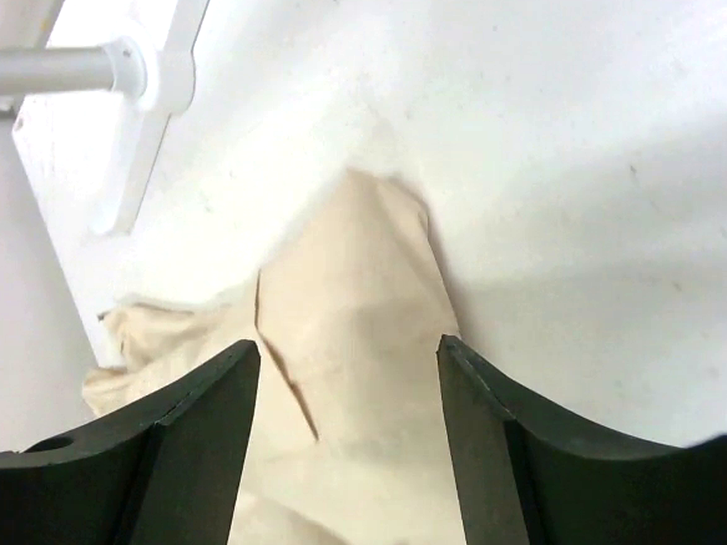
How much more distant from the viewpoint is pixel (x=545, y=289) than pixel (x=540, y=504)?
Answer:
About 127 millimetres.
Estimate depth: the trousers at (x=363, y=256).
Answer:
Maybe 205 millimetres.
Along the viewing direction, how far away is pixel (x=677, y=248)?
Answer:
Depth: 156 millimetres.
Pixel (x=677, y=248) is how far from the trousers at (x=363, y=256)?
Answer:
Best guess: 112 millimetres.
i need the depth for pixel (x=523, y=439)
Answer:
About 73 millimetres.
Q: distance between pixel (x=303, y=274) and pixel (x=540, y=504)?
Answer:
I'd say 167 millimetres.
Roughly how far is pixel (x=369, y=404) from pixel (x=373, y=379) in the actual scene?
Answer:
About 11 millimetres apart.
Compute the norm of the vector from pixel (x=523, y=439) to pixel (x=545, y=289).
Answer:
That's roughly 128 millimetres.
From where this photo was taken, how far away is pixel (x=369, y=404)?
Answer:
Depth: 207 millimetres.
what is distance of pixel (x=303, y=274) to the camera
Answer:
The camera is 220 millimetres from pixel (x=303, y=274).
